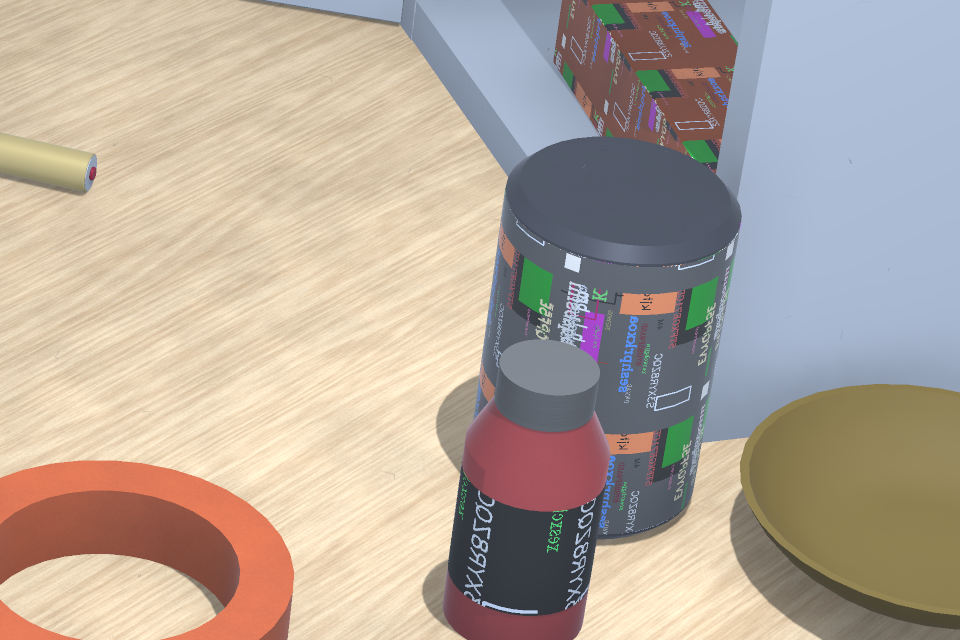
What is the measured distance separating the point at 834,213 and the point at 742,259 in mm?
34

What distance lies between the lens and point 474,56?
1.420m

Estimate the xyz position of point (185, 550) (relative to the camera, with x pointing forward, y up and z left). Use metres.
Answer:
(1.147, -0.071, 0.090)

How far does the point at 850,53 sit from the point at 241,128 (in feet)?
0.961

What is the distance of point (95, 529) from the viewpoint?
3.772 ft

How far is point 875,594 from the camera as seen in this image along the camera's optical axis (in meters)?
1.141

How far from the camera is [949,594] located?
3.880ft

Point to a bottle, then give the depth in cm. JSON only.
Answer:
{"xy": [529, 499], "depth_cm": 110.6}

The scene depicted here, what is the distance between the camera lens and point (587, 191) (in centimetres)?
115.8

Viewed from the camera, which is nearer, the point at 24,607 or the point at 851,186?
the point at 24,607

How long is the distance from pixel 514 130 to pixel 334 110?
7.5cm

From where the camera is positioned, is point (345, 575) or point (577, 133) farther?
point (577, 133)

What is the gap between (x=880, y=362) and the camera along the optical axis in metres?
1.255

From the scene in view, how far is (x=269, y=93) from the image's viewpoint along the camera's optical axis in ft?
4.635

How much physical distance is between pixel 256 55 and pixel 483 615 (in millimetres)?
370

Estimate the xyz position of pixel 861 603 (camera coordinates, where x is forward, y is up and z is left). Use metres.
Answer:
(1.151, -0.087, -0.117)

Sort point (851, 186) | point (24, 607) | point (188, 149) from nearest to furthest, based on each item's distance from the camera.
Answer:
point (24, 607), point (851, 186), point (188, 149)

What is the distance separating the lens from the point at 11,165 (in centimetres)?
133.2
